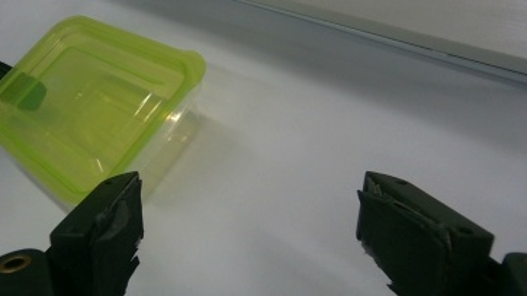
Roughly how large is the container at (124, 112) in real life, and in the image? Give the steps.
Physical size ≈ 12.1 cm
Edge pixels: (36, 177), (162, 45)
Size in the image = √((162 − 36)² + (177 − 45)²) = 182 px
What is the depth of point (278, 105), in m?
0.217
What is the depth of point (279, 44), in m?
0.240
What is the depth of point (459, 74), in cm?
18.8
